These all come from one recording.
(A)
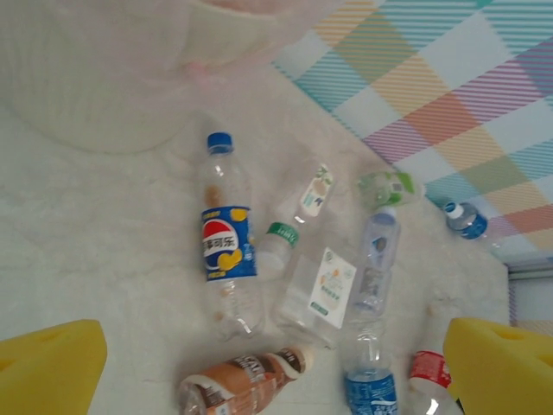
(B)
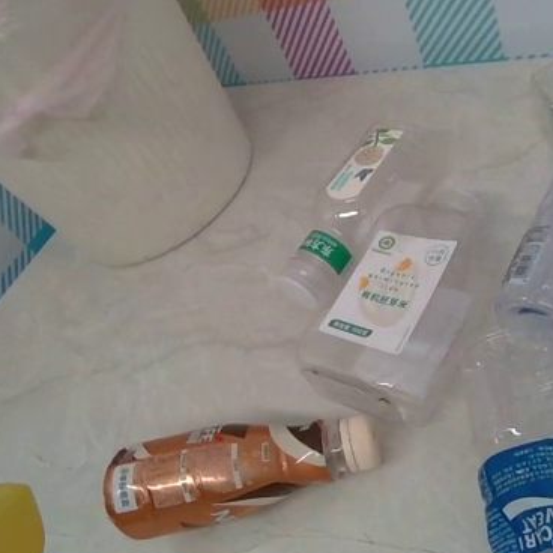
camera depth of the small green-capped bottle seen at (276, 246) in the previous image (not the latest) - 40.8 centimetres.
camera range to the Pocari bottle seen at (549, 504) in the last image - 24.7 centimetres.
